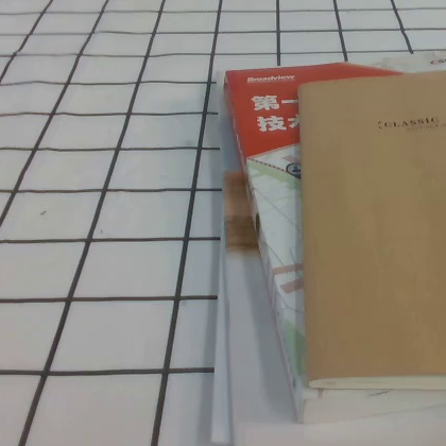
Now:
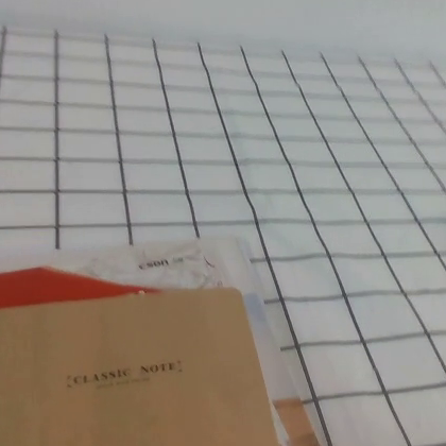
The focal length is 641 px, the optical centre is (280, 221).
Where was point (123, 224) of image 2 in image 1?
[405, 50]
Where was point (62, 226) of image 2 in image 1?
[348, 52]
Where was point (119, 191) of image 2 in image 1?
[397, 29]
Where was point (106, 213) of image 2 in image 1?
[388, 43]
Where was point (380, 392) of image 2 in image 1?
out of view
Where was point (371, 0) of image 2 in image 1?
out of view
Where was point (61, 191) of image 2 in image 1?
[343, 30]
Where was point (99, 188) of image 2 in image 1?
[378, 27]
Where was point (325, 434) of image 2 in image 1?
out of view
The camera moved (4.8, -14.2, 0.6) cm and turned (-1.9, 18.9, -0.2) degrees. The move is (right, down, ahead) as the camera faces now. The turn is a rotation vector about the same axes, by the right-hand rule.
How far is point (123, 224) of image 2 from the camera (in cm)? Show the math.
Same point in image 1: (405, 50)
Lens distortion: small
Corrected for the turn = (405, 50) rotated by (1.9, -18.9, 0.2) degrees = (192, 29)
Shift in y = 29 - 224 = -195 px
Pixels from centre = 29 - 221 = -192 px
Depth = (focal length * move down - pixels from centre * move ahead) / shift = (641 * (-14.2) - (-192) * 0.6) / (-195) = (-9102.2 - (-115.2)) / (-195) = -8987 / (-195) = 46.1 cm
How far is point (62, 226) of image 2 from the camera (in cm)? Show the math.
Same point in image 1: (348, 52)
Lens distortion: small
Corrected for the turn = (348, 52) rotated by (1.9, -18.9, 0.2) degrees = (134, 25)
Shift in y = 25 - 226 = -201 px
Pixels from centre = 25 - 221 = -196 px
Depth = (focal length * move down - pixels from centre * move ahead) / shift = (641 * (-14.2) - (-196) * 0.6) / (-201) = (-9102.2 - (-117.6)) / (-201) = -8984.6 / (-201) = 44.7 cm
